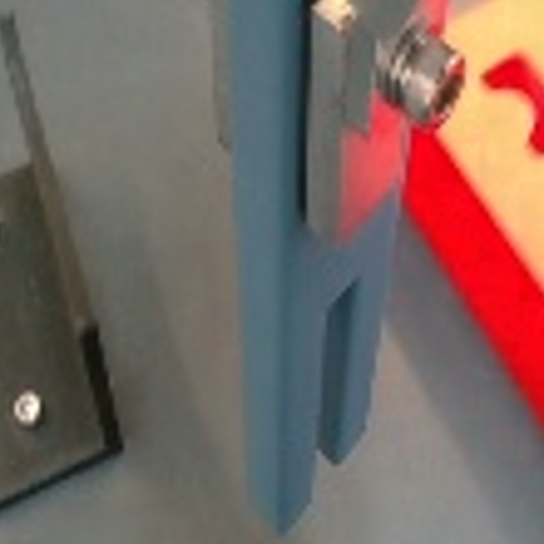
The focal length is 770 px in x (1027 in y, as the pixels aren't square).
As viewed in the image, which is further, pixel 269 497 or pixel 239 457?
pixel 239 457

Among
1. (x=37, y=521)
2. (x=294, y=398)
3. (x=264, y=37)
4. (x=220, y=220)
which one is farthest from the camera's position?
(x=220, y=220)

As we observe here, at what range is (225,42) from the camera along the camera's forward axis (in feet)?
0.442

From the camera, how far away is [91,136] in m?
0.383

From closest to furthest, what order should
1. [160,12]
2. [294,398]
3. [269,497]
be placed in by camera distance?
[294,398], [269,497], [160,12]

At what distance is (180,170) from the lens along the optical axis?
0.376 m

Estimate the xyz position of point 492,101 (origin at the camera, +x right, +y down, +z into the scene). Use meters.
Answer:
(0.095, -0.055, 0.334)

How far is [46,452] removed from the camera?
30.5 cm

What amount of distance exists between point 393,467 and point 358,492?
0.017 meters

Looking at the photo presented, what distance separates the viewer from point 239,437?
31.9 cm

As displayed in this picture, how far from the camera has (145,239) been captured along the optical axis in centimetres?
35.8

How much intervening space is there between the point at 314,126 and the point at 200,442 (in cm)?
20.0

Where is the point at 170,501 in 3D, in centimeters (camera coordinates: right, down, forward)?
(-4.0, 6.9, 30.6)

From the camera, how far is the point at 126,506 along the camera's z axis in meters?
0.304

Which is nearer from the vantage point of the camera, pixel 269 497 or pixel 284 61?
pixel 284 61

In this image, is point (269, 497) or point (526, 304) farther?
point (526, 304)

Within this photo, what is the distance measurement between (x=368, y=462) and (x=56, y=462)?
0.126m

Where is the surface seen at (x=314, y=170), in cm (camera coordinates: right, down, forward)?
(0.8, -1.4, 13.9)

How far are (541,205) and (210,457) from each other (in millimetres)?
155

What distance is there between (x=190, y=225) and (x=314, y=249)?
7.99 inches

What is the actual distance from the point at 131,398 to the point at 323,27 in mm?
227

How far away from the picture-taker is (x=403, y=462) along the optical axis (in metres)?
0.317

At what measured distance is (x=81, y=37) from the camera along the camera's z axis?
0.411 m
